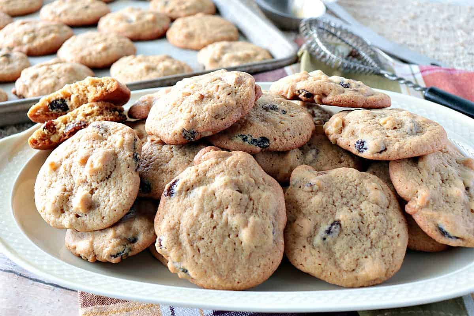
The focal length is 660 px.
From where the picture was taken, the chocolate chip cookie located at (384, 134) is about 34.7 centimeters away.
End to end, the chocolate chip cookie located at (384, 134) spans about 6.5 centimeters.
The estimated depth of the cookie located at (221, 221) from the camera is 32.5 centimeters.
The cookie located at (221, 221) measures 6.4 centimeters across.
